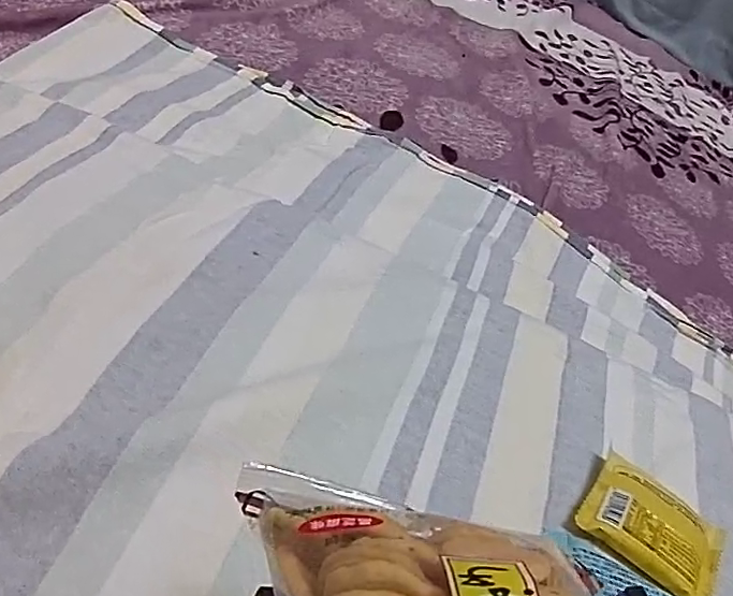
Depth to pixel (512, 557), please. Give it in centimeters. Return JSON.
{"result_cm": 10.3}
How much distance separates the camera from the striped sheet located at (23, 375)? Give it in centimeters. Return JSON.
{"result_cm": 23.3}
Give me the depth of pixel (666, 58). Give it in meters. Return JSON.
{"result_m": 1.062}
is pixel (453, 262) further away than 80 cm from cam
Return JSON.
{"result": false}
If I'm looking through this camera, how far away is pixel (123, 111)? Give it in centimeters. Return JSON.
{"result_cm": 46.6}
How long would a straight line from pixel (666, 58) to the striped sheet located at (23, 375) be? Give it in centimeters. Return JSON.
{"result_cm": 116.2}
